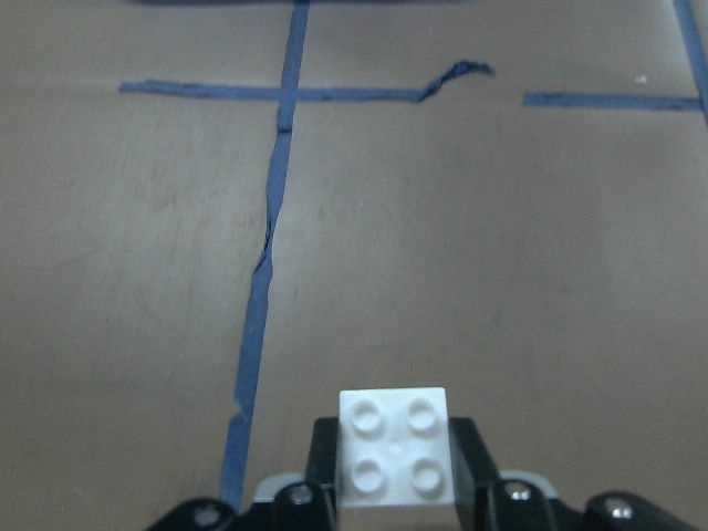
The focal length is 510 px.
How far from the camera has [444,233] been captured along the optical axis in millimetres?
261

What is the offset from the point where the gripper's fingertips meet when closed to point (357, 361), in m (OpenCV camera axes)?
(-0.011, -0.014, 0.076)

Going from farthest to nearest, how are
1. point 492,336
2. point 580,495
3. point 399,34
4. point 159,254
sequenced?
point 399,34 → point 159,254 → point 492,336 → point 580,495

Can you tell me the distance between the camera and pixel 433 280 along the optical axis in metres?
0.25

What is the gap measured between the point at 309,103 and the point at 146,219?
11.2 centimetres

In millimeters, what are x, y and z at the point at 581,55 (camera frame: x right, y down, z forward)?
(134, -125, 305)

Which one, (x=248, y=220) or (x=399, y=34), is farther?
(x=399, y=34)

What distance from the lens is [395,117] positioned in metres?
0.29

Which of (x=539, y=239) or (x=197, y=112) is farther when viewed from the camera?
(x=197, y=112)

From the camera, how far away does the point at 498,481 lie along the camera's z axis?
118 mm

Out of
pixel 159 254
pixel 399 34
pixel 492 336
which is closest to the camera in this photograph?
pixel 492 336

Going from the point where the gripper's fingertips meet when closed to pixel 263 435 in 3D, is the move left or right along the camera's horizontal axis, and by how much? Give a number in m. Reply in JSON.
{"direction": "left", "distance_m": 0.052}

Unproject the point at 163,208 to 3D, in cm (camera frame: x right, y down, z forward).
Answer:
(-10.2, -3.0, 27.3)

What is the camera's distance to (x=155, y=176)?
0.28 m

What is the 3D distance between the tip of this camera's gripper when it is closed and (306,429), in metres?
0.07

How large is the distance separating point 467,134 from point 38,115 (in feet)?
0.82

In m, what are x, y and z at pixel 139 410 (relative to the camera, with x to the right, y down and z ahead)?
(-0.097, 0.065, 0.230)

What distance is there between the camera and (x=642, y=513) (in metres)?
0.10

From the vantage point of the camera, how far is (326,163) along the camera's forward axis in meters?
0.28

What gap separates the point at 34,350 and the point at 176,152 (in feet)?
0.41

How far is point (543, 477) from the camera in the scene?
21.1 cm

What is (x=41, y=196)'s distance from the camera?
0.913ft

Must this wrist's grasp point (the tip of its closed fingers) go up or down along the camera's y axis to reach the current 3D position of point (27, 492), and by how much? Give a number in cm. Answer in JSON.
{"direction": "down", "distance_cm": 3.9}

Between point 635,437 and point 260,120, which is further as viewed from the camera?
point 260,120

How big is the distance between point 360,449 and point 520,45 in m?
0.27

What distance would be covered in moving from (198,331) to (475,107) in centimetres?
19.3
